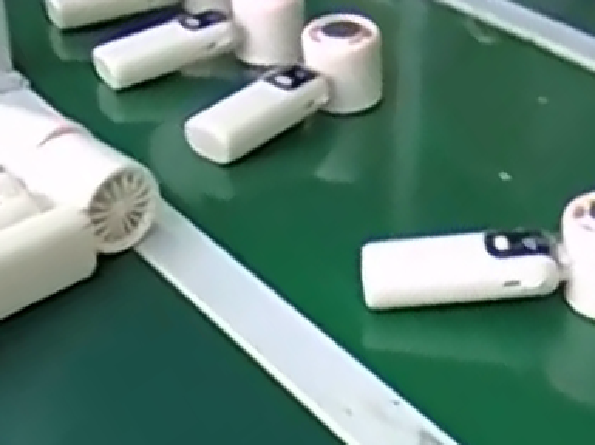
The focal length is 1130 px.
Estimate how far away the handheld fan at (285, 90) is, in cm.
80.3
